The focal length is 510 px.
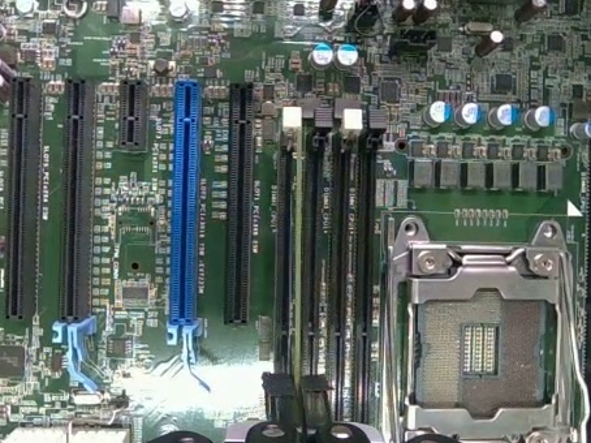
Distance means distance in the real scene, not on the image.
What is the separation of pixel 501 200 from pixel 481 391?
7.6 centimetres

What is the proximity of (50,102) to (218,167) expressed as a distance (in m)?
0.069

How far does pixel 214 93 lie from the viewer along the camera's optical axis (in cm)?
19.6

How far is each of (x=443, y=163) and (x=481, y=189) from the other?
1.9 cm

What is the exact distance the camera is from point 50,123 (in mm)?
191

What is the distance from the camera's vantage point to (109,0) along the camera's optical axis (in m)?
0.191

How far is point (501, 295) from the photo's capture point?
0.205 meters

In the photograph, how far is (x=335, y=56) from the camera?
0.193 metres

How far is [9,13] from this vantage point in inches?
7.41

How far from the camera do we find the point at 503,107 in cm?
19.9

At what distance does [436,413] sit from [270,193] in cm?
10.7

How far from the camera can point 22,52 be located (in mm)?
189

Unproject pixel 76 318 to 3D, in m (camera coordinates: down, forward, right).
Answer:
(0.036, 0.190, -0.083)

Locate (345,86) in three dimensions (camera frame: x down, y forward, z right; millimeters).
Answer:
(-53, 201, 20)

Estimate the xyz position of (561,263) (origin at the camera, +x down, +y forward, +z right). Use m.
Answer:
(0.016, 0.207, 0.105)

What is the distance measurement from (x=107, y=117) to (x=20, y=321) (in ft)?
0.279

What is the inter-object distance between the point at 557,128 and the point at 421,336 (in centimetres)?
10.0

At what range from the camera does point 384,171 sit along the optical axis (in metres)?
0.203
